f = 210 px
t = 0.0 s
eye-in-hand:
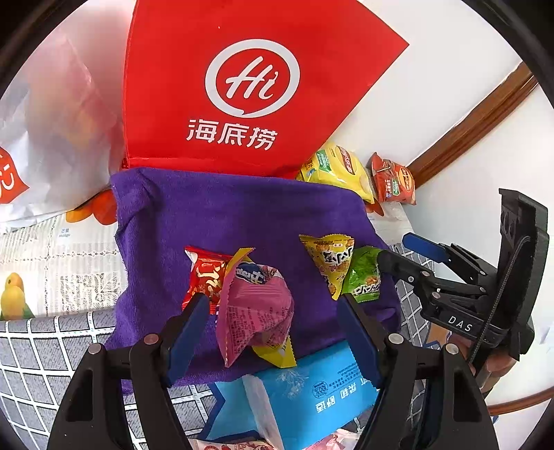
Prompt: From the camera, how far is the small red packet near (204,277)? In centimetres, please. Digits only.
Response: 18.7

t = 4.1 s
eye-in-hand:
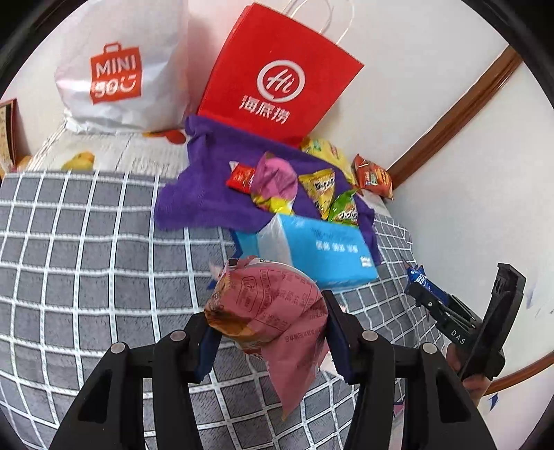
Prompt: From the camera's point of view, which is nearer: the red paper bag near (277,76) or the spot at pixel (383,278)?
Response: red paper bag near (277,76)

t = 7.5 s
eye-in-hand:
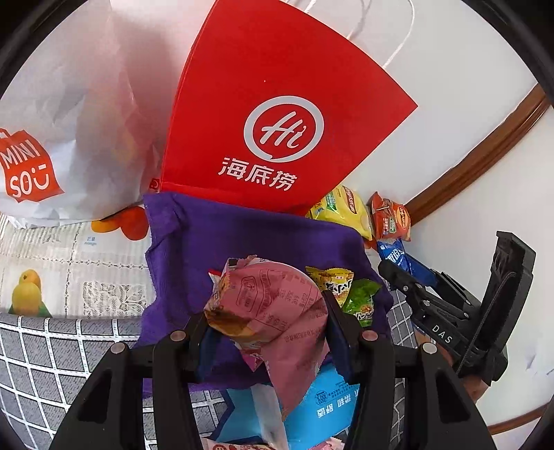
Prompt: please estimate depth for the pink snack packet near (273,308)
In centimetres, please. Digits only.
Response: 8.4

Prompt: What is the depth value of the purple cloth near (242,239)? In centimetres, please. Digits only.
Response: 29.0

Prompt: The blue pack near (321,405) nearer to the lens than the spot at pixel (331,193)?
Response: yep

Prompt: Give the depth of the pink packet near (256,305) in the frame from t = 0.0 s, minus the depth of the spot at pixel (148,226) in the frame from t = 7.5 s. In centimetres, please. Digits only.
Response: -9.6

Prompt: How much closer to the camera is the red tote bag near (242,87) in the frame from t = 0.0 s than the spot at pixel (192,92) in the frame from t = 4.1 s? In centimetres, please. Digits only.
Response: 19.3

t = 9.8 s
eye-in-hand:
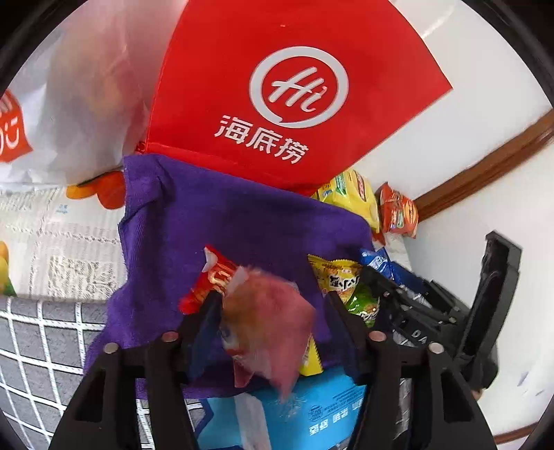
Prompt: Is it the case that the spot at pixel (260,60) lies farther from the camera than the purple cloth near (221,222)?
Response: nope

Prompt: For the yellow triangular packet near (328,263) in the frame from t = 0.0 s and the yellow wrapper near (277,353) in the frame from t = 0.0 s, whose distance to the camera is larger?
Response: yellow triangular packet

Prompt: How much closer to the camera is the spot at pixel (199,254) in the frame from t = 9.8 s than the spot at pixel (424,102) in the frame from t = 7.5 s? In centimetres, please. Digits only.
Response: 5.4

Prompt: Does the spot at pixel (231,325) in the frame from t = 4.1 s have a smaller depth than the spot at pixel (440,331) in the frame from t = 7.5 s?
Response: yep

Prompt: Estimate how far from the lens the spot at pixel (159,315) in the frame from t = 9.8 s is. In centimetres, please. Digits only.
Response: 14.4

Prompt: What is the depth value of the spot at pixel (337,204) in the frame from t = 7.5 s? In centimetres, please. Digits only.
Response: 38.3

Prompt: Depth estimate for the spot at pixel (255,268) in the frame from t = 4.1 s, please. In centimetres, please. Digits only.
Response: 9.7

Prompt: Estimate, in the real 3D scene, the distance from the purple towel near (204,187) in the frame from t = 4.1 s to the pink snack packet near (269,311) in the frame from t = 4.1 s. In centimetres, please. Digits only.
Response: 19.4

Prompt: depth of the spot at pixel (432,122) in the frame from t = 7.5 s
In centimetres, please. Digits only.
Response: 30.1

